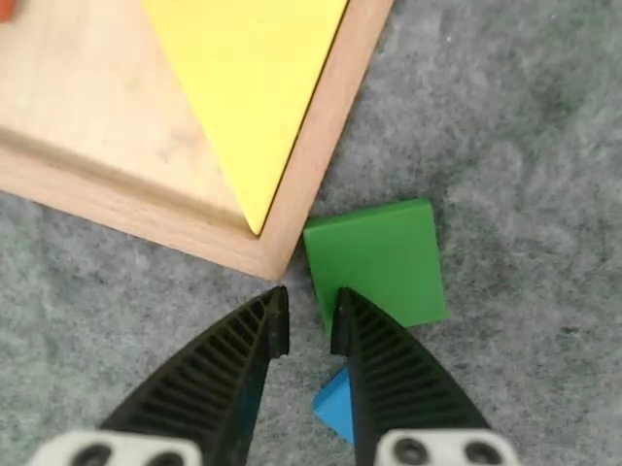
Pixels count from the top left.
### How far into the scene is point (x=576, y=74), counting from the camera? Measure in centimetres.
12.2 centimetres

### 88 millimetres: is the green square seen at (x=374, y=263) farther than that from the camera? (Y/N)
Y

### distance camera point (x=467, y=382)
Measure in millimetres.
141 millimetres

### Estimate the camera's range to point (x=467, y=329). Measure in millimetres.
137 millimetres

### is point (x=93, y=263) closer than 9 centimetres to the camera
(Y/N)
N

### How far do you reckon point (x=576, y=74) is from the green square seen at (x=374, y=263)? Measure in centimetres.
7.7 centimetres

